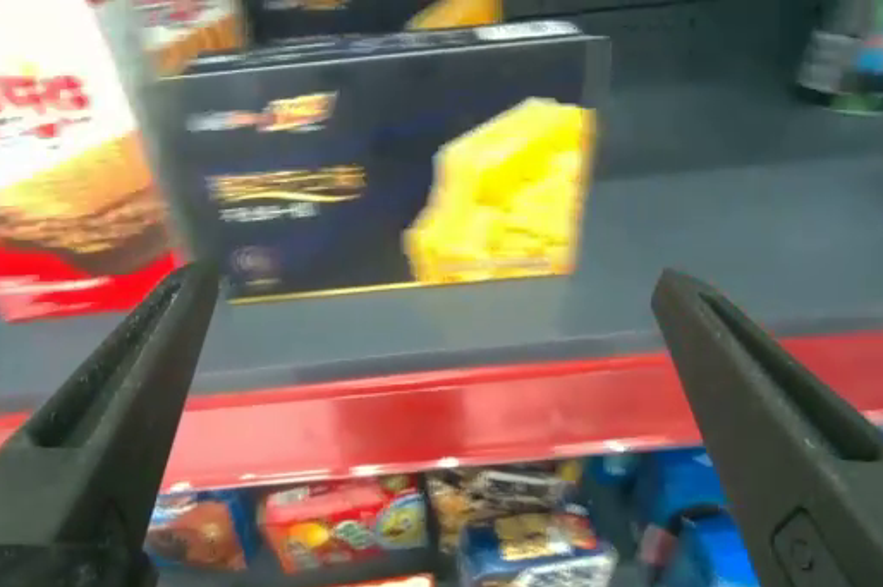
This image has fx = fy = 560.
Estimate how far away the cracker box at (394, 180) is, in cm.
22.9
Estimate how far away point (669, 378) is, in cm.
21.5
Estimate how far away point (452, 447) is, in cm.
22.4
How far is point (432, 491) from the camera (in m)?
0.549
